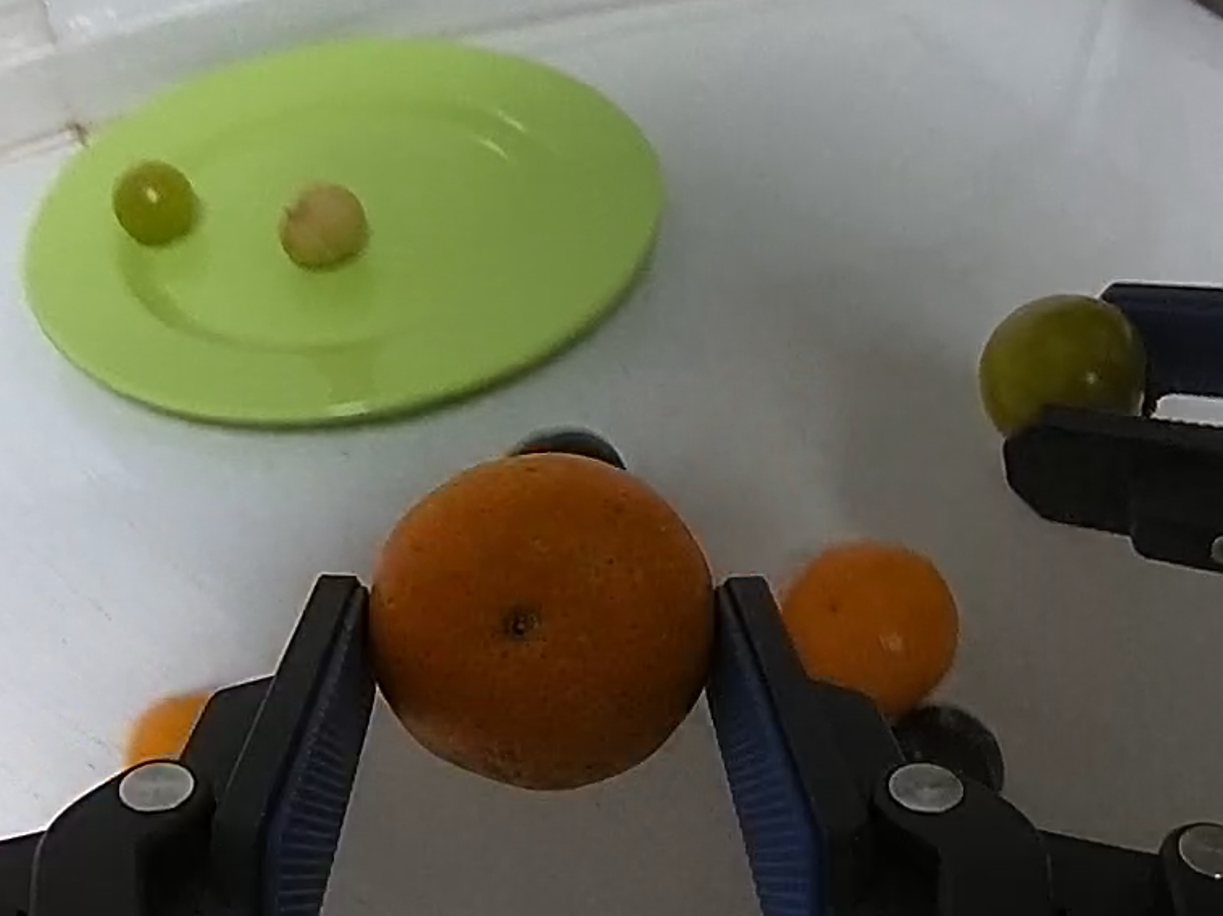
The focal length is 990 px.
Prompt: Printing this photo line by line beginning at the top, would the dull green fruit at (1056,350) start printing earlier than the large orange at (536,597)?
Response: yes

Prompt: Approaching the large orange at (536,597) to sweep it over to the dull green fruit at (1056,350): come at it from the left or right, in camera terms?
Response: left

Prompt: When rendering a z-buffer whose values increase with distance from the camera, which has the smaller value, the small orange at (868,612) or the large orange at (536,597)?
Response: the large orange

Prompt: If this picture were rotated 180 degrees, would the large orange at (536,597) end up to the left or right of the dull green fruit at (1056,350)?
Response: right

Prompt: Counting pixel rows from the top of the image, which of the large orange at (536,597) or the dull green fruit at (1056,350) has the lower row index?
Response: the dull green fruit

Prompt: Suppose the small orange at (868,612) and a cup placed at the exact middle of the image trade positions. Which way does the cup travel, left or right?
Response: right

